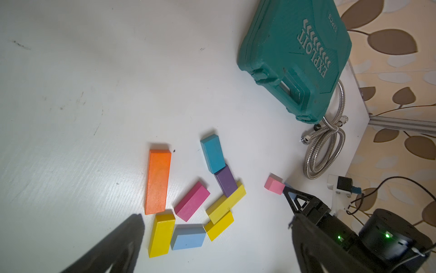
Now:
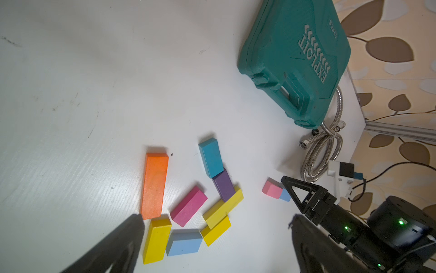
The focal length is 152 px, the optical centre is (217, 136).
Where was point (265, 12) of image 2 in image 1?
[263, 8]
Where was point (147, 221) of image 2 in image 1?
[152, 216]
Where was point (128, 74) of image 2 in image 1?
[130, 73]
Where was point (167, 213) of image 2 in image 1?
[171, 208]
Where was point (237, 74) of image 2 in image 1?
[237, 71]
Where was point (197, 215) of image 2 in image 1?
[200, 210]
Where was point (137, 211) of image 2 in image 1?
[141, 207]
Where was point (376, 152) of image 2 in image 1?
[381, 147]
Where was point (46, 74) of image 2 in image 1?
[53, 74]
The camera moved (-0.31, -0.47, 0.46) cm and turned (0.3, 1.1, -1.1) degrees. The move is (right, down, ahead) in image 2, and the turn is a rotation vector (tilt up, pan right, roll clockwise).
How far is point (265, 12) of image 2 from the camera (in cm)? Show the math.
Match in image 1: (263, 8)
Lens distortion: small, but non-square pixels can throw off triangulation
Estimated depth ≈ 22.6 cm
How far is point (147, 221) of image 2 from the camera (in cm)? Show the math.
Match in image 1: (152, 216)
Lens distortion: small, but non-square pixels can throw off triangulation
Estimated depth ≈ 23.5 cm
